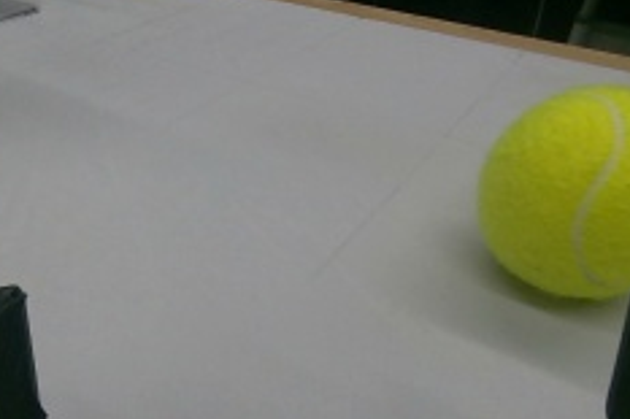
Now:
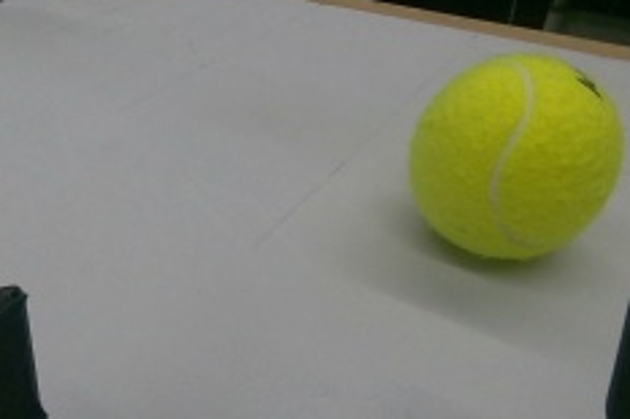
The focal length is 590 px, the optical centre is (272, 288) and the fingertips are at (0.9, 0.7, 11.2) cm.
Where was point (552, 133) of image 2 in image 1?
out of view
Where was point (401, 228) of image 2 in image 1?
[466, 262]
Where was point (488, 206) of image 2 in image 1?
[569, 246]
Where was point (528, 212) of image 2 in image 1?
[612, 253]
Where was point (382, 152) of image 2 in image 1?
[437, 177]
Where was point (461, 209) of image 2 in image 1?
[538, 248]
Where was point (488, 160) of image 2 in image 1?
[572, 199]
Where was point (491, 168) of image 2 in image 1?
[576, 207]
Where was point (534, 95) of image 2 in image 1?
[623, 132]
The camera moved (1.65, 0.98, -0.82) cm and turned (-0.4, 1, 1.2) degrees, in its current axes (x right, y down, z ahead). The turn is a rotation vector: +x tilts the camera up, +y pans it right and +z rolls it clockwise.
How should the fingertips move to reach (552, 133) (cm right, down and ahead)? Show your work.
Same point in image 1: out of view, so can't triangulate
Estimated depth ≈ 16.5 cm
Right of the camera = (x − centre x) × depth / focal length = (552 − 272) × 16.5 / 590 = 7.8 cm
Down from the camera = (y − centre y) × depth / focal length = (133 − 288) × 16.5 / 590 = -4.3 cm
Offset = (right, down, depth) − fingertips = (7.8, -4.3, 16.5) − (0.9, 0.7, 11.2) = (6.9, -5.0, 5.3) cm
Would the fingertips close on that exact spot? no
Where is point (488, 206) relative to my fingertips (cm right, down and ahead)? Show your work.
Same point in image 1: (569, 246)
Lens distortion: small
Corrected for the turn = (569, 246) rotated by (0.4, -1, -1.2) degrees = (555, 236)
Parallax in x = 555 − 488 = 67 px
Pixels from centre = 555 − 272 = 283 px
Depth = (focal length × move right − pixels from centre × move ahead) / parallax = (590 × 1.65 − 283 × (-0.82)) / 67 = (973.5 − (-232.06)) / 67 = 1205.56 / 67 = 18.0 cm
Right of the camera = (x − centre x) × depth / focal length = (488 − 272) × 18.0 / 590 = 6.6 cm
Down from the camera = (y − centre y) × depth / focal length = (206 − 288) × 18.0 / 590 = -2.5 cm
Offset = (right, down, depth) − fingertips = (6.6, -2.5, 18.0) − (0.9, 0.7, 11.2) = (5.7, -3.2, 6.8) cm
Would the fingertips close on that exact spot? no
